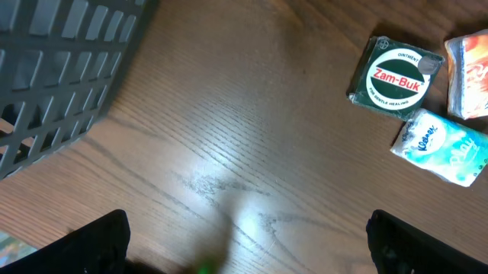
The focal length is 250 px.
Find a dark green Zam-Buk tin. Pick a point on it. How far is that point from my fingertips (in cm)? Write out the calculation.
Where the fingertips would meet: at (243, 225), depth ~ 9.5 cm
Dark green Zam-Buk tin: at (399, 68), depth ~ 22.6 cm
Forward = object depth - fingertip depth = 22.6 - 9.5 = 13.1 cm
Right of the fingertips ~ 14.2 cm
Down from the fingertips ~ -9.8 cm
Total distance = sqrt(forward**2 + right**2 + down**2) = sqrt(13.1**2 + 14.2**2 + (-9.8)**2) = 21.7 cm
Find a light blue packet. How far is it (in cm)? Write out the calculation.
Location: (441, 145)
Opposite edges: (431, 171), (455, 123)
Apparent span = sqrt((455 - 431)**2 + (171 - 123)**2) = 54 px
Physical span ~ 4.9 cm
Depth = focal length * physical span / apparent span = 250 * 4.9 / 54 = 22.7 cm
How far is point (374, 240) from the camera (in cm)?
8.9
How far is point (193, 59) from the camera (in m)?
0.27
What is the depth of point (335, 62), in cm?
25.4
